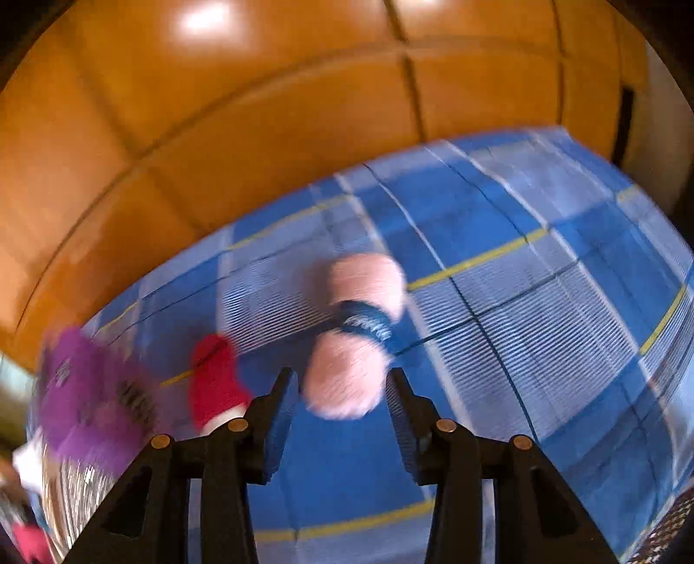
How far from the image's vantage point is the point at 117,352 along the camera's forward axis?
0.906 feet

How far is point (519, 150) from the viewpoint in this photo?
0.27 m

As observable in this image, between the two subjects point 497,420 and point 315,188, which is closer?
point 497,420

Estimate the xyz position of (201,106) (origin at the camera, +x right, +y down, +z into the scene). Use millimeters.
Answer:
(-171, -240, 224)

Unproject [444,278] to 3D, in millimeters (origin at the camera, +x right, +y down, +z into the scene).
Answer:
(83, -20, 202)

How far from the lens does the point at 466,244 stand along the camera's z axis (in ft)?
0.70

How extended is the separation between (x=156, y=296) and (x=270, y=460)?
33.9 centimetres

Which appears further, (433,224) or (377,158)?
(377,158)

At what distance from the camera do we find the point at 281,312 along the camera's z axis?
0.23 meters

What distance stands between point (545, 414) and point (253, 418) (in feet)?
0.56

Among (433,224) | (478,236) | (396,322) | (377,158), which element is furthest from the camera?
(377,158)

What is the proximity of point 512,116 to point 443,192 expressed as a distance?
291mm

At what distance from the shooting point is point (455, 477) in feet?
0.18

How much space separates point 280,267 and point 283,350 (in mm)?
91

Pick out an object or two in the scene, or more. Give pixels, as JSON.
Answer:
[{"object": "blue band", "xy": [357, 334]}, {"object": "purple packet", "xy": [86, 399]}]

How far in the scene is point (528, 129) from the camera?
11.85 inches

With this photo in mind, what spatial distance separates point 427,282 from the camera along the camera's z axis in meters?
0.20

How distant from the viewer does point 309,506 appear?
0.452ft
